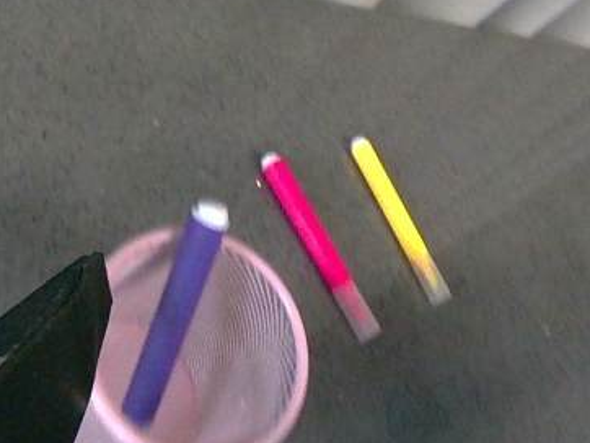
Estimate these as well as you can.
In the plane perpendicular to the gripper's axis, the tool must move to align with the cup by 2.5 inches to the left and 7.6 inches down.
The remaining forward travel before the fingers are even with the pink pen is 10.1 inches.
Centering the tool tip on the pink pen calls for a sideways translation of 0.1 inches to the left.
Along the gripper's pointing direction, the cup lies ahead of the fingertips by 5.3 inches.
